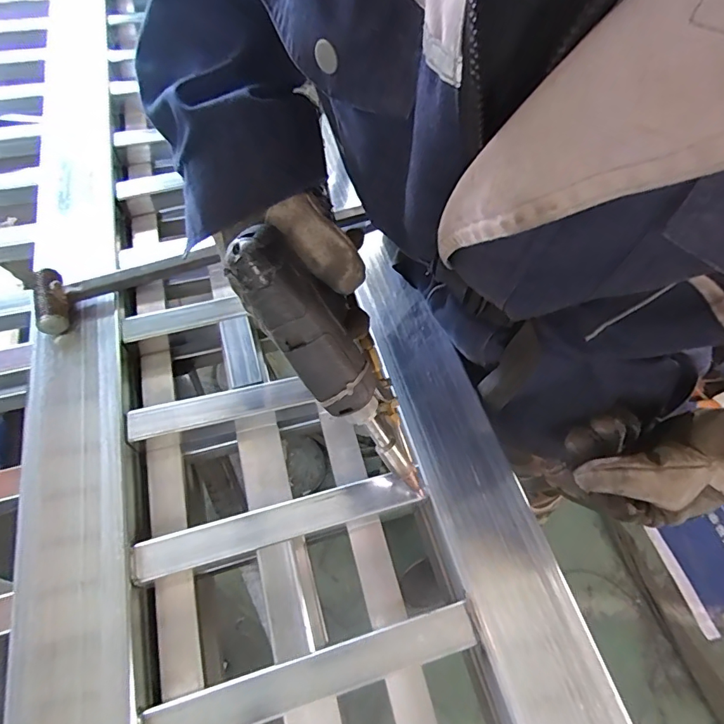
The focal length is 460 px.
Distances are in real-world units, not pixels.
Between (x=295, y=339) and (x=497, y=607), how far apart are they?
250 millimetres

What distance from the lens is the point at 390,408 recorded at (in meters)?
0.38

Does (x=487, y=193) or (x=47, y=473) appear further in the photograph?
(x=47, y=473)

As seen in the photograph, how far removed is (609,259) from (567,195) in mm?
59

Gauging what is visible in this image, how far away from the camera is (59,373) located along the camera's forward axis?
43.9 cm

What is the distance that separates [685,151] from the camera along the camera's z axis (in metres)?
0.13

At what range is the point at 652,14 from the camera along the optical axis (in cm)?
11.7

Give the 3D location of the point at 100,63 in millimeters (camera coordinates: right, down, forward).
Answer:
(-535, -611, 942)

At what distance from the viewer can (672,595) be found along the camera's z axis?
1101 mm

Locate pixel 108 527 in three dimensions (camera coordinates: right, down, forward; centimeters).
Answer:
(-20.0, 13.1, 36.4)

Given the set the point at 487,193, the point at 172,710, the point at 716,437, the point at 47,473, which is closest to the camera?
the point at 487,193

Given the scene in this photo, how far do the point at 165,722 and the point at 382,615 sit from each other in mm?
165

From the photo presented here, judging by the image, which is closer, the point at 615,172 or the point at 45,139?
the point at 615,172

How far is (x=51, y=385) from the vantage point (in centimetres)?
43.2

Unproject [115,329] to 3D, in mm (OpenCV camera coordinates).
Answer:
(-244, -32, 455)

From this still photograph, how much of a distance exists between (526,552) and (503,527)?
0.03 metres

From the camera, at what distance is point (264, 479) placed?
425mm

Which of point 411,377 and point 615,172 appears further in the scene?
point 411,377

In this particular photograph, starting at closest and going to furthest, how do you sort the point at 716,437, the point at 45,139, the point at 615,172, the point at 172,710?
1. the point at 615,172
2. the point at 172,710
3. the point at 716,437
4. the point at 45,139

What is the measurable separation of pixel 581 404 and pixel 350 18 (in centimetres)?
34.3

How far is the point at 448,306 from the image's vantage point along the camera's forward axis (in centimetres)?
40.4

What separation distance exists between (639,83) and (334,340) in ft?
0.68

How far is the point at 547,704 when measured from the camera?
12.44 inches
